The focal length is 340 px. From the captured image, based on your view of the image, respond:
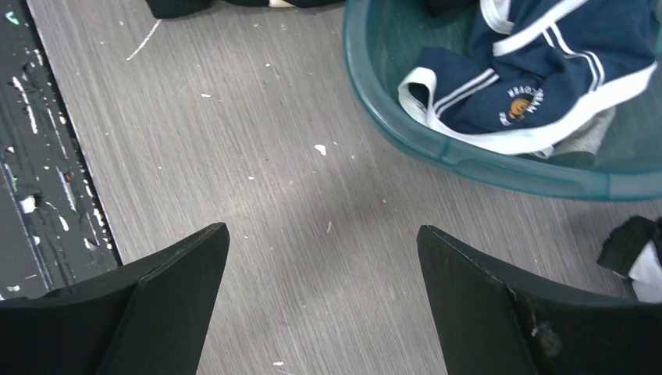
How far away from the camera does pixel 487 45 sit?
0.830ft

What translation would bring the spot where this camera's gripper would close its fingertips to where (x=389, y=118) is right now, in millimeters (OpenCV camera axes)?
(40, -61, 48)

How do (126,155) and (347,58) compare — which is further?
(126,155)

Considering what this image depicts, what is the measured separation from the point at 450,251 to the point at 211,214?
0.220 metres

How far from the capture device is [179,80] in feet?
0.924

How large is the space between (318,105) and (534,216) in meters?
0.203

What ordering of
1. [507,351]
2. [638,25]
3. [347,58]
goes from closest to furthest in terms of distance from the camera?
[507,351] → [347,58] → [638,25]

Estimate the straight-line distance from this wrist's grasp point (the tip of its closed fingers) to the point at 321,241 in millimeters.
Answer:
136

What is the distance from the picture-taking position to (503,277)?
0.285 feet

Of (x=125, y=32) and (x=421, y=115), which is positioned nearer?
(x=421, y=115)

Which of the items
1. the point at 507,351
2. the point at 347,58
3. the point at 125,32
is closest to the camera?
the point at 507,351

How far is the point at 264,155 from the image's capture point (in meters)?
0.282

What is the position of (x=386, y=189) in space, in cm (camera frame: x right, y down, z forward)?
(4.9, -0.2, 28.2)

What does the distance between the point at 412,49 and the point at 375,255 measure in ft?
0.571

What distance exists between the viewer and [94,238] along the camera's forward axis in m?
0.284

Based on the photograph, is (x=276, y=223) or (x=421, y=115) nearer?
(x=421, y=115)

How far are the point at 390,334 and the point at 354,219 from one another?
0.338ft

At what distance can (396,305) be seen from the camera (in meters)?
0.284

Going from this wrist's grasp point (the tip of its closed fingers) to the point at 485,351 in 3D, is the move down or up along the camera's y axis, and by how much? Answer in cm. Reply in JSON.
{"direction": "down", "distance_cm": 2.4}

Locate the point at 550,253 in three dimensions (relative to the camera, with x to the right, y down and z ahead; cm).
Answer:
(18.9, 5.2, 28.2)

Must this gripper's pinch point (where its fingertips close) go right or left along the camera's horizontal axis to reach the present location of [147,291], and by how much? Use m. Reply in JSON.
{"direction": "left", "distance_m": 0.042}

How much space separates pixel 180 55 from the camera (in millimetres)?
281

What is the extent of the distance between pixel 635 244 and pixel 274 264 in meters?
0.249

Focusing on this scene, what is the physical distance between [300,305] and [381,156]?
0.468 feet

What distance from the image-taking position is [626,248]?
8.31 inches

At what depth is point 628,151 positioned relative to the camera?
280 millimetres

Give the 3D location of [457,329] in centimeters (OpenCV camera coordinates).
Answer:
(4.1, 4.4, 10.7)
